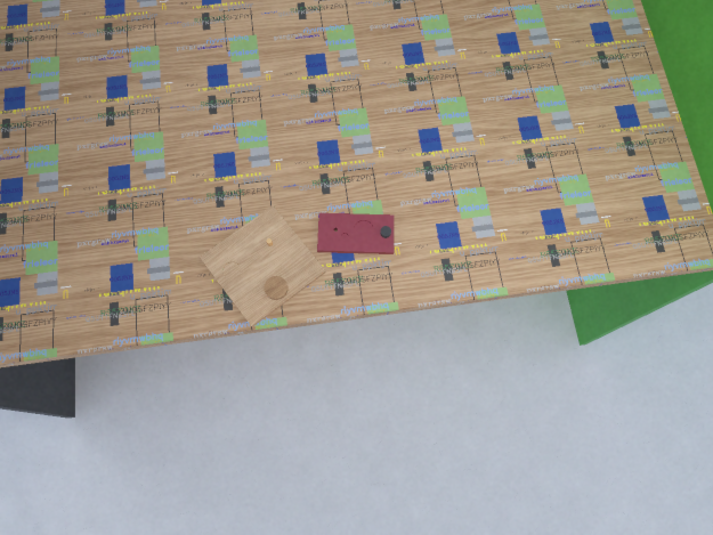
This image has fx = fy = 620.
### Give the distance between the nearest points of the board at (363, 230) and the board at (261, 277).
Approx. 1.0 centimetres

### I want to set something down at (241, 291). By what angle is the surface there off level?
Approx. 0 degrees

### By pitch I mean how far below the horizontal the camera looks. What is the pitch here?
Approx. 73 degrees

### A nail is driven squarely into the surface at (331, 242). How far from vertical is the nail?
Approx. 0 degrees

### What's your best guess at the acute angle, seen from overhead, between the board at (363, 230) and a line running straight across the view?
Approx. 2 degrees

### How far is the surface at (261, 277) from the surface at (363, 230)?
Approx. 20.2 centimetres

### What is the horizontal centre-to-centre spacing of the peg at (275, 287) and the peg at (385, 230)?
Approx. 22.1 centimetres

